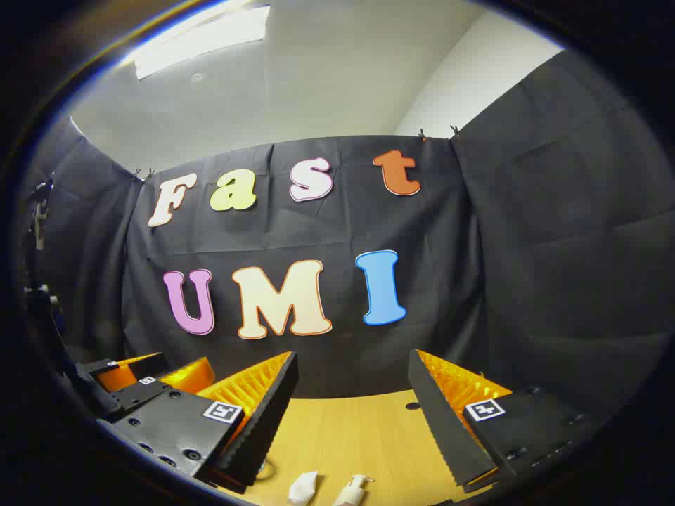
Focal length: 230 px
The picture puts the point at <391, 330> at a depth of 790 millimeters.
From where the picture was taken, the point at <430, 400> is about 89 millimeters away.
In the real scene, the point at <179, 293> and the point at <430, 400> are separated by 1034 millimeters, point to point.
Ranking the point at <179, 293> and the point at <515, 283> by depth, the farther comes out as the point at <179, 293>.
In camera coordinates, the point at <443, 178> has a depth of 985 millimeters.
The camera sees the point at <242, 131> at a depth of 2341 millimeters.
